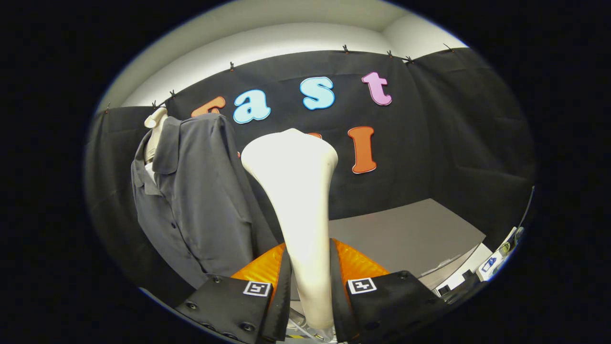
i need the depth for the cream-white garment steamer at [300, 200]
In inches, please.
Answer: Approximately 4.5 inches
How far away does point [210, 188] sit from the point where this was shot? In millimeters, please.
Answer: Approximately 263 millimeters
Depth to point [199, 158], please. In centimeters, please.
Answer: Approximately 25.3 centimeters
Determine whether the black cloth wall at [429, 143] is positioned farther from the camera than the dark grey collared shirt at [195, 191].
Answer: Yes
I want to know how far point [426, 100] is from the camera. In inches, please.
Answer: Approximately 31.4 inches
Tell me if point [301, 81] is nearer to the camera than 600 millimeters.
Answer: No
